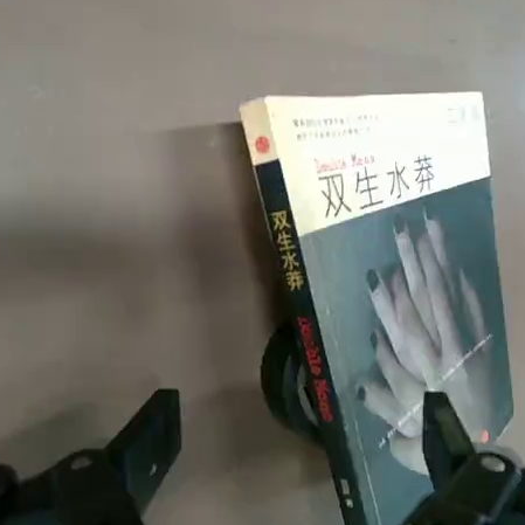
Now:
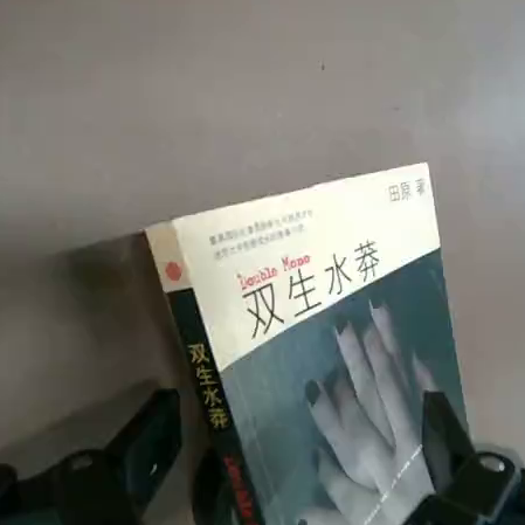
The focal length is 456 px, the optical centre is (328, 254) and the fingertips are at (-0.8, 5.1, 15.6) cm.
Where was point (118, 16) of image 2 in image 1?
out of view
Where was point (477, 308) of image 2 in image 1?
[522, 245]
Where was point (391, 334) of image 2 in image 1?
[442, 247]
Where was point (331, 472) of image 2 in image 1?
[386, 355]
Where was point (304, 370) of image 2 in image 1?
[366, 259]
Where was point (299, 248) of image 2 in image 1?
[366, 148]
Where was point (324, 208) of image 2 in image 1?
[389, 117]
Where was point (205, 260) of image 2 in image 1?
[289, 138]
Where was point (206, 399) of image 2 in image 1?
[285, 263]
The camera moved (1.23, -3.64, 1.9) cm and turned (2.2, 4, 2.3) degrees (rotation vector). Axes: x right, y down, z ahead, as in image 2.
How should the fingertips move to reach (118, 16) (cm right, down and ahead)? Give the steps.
Match in image 1: out of view, so can't triangulate
Depth ≈ 15.6 cm
Right of the camera = (x - centre x) * depth / focal length = (118 - 328) * 15.6 / 456 = -7.2 cm
Down from the camera = (y - centre y) * depth / focal length = (16 - 254) * 15.6 / 456 = -8.1 cm
From the fingertips = (right, down, depth) - fingertips = (-7.2, -8.1, 15.6) - (-0.8, 5.1, 15.6) = (-6.4, -13.2, 0.0) cm
Is that point where the fingertips would close? no
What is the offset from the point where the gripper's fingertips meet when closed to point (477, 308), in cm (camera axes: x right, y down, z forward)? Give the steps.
Match in image 1: (522, 245)
Lens distortion: small
Corrected for the turn = (522, 245) rotated by (-2.2, -4, -2.3) degrees = (485, 256)
Shift in y = 256 - 308 = -52 px
Pixels from centre = 256 - 254 = 2 px
Depth = (focal length * move down - pixels from centre * move ahead) / shift = (456 * (-3.64) - 2 * 1.9) / (-52) = (-1659.84 - 3.8) / (-52) = -1663.64 / (-52) = 32.0 cm
Right of the camera = (x - centre x) * depth / focal length = (477 - 328) * 32.0 / 456 = 10.5 cm
Down from the camera = (y - centre y) * depth / focal length = (308 - 254) * 32.0 / 456 = 3.8 cm
From the fingertips = (right, down, depth) - fingertips = (10.5, 3.8, 32.0) - (-0.8, 5.1, 15.6) = (11.3, -1.3, 16.4) cm
Is that point where the fingertips would close? no
